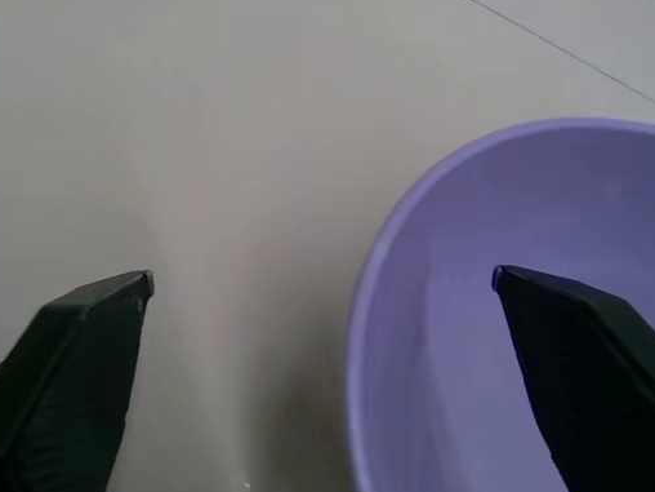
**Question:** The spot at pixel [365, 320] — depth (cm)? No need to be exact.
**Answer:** approximately 9 cm

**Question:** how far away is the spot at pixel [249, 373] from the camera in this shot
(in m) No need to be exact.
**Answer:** approximately 0.13 m

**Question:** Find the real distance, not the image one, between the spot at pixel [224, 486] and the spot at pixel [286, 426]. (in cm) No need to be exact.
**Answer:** approximately 2 cm

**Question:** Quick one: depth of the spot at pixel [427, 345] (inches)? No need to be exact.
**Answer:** approximately 5 in

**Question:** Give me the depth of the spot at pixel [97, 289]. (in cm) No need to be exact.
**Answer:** approximately 9 cm

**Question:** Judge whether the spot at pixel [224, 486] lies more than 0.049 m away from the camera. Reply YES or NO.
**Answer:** YES

